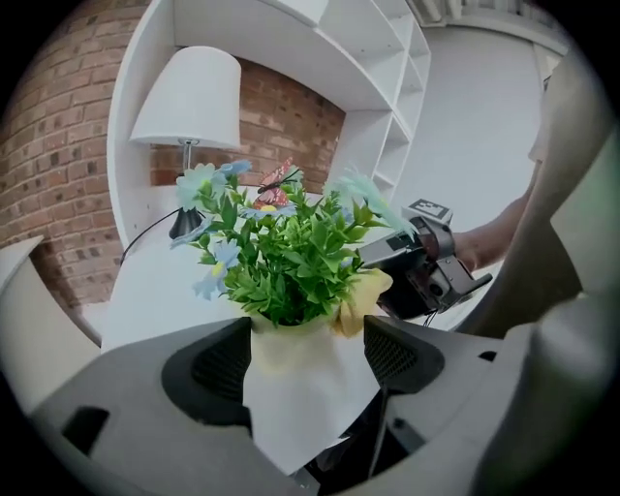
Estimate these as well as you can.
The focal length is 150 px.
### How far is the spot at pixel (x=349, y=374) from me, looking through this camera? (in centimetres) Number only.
13.8

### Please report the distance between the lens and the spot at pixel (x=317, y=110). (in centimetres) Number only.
52.7

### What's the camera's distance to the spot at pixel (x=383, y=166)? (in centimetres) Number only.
70.5

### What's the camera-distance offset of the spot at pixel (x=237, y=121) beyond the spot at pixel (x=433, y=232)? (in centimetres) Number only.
7.4

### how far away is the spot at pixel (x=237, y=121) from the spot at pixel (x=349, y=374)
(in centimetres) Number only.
44.5

